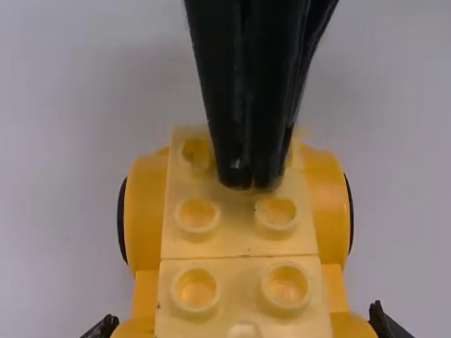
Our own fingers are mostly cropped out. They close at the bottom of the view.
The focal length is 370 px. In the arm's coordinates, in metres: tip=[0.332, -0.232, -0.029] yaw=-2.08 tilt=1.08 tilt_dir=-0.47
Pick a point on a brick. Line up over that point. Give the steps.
Brick: at (237, 234)
Spot straight below the gripper: (233, 337)
Gap right in the image ≈ 0.003 m
Gap up in the image ≈ 0.012 m
Image right, in the arm's axes = (cos(yaw), sin(yaw)) = (cos(-2.08), sin(-2.08)) = (-0.487, -0.873)
Image up, in the arm's axes = (-sin(yaw), cos(yaw)) = (0.873, -0.487)
Move = gap right × image right + gap up × image up = 0.003 × (-0.487, -0.873) + 0.012 × (0.873, -0.487) = (0.009, -0.008) m
Target = tip + move = (0.332, -0.232) + (0.009, -0.008) = (0.341, -0.240) m
Distance to move = √(0.009² + (-0.008)²) = 0.012 m
Lined up already (within 0.02 m)? 0.012 < 0.02, so yes
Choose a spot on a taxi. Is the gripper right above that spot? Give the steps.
Taxi: at (145, 209)
Spot straight below the gripper: (233, 337)
Gap right in the image ≈ -0.019 m
Gap up in the image ≈ 0.025 m
Image right, in the arm's axes = (cos(yaw), sin(yaw)) = (cos(-2.08), sin(-2.08)) = (-0.487, -0.873)
Image up, in the arm's axes = (-sin(yaw), cos(yaw)) = (0.873, -0.487)
Move = gap right × image right + gap up × image up = -0.019 × (-0.487, -0.873) + 0.025 × (0.873, -0.487) = (0.031, 0.004) m
Target = tip + move = (0.332, -0.232) + (0.031, 0.004) = (0.363, -0.228) m
Distance to move = √(0.031² + 0.004²) = 0.031 m
Lined up (within 0.02 m)? 0.031 ≥ 0.02, so no
